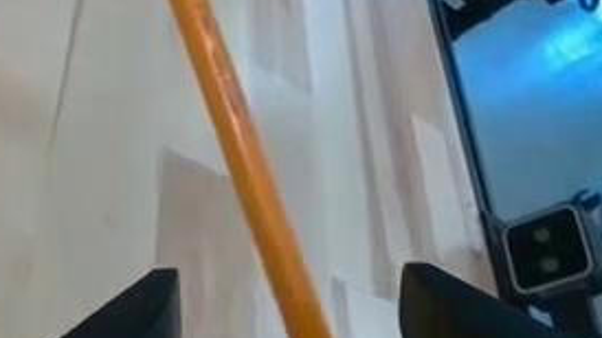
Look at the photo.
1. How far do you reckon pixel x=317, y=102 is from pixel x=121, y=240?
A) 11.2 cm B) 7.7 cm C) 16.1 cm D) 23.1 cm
C
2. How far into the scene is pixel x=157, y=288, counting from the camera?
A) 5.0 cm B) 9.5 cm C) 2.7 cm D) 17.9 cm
B
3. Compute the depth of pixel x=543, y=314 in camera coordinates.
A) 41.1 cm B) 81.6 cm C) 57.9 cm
A
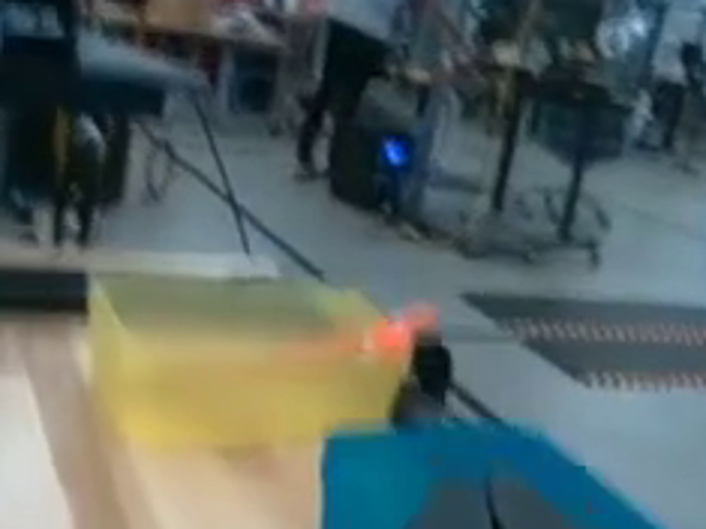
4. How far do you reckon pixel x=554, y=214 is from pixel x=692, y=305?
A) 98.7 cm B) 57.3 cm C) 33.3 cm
A
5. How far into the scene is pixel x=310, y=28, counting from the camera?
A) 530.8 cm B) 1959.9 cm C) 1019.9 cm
A
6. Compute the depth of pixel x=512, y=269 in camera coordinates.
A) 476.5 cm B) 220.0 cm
A
